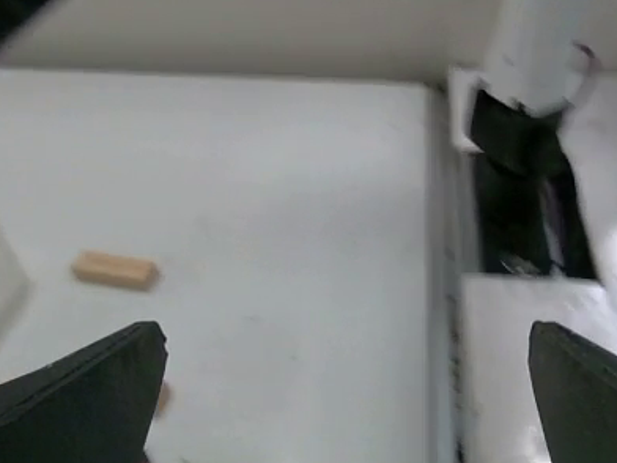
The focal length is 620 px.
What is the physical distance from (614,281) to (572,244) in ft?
0.19

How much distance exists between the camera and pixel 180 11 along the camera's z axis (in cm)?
86.8

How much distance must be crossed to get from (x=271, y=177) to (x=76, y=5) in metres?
0.42

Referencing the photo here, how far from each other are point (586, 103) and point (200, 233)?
51.7cm

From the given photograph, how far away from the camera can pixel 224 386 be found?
0.50 meters

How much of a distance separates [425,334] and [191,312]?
20.8 cm

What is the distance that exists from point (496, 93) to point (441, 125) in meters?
0.23

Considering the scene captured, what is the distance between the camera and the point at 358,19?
2.749ft

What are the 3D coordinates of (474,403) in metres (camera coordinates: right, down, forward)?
(0.131, 0.136, 0.471)

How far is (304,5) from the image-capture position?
32.90 inches

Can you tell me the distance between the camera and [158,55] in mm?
917

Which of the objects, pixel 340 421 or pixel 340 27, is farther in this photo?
pixel 340 27

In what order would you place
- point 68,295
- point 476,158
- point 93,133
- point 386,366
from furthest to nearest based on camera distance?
point 93,133 → point 476,158 → point 68,295 → point 386,366

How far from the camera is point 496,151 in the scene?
0.56 m

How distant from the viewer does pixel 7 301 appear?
56.9 centimetres

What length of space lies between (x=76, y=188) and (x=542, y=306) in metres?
0.49

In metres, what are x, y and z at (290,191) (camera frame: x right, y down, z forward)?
(-0.018, -0.042, 0.672)

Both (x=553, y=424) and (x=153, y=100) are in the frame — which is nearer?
(x=553, y=424)

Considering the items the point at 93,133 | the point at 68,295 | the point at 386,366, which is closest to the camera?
the point at 386,366

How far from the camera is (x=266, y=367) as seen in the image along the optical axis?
50.9cm

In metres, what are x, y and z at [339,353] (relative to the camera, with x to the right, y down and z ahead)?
(0.026, 0.103, 0.516)

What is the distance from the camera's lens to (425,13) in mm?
820

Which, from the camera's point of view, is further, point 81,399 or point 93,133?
point 93,133
